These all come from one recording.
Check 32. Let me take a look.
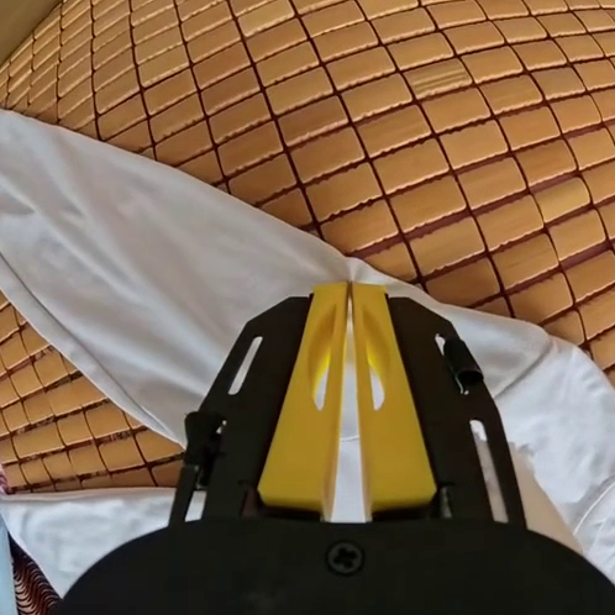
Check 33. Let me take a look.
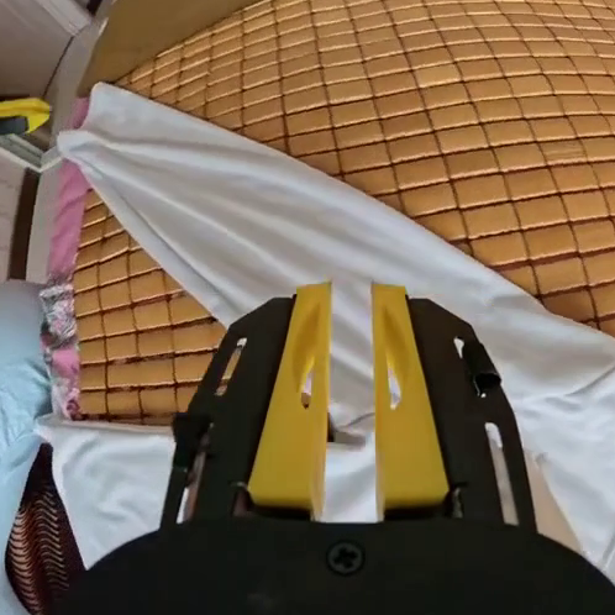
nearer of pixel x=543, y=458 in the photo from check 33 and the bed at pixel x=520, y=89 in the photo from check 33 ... pixel x=543, y=458 in the photo from check 33
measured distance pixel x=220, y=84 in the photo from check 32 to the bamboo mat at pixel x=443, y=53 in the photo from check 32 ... 189 mm
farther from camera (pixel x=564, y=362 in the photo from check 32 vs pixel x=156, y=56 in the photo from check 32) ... pixel x=156, y=56 in the photo from check 32
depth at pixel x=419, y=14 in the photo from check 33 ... 342 mm
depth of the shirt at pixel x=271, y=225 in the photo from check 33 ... 346 mm
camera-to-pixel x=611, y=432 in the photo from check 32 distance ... 198 mm
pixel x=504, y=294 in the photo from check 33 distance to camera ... 276 mm
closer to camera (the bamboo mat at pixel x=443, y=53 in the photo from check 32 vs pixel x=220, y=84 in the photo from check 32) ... the bamboo mat at pixel x=443, y=53 in the photo from check 32
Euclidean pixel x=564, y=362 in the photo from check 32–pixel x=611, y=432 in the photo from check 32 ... 89 mm
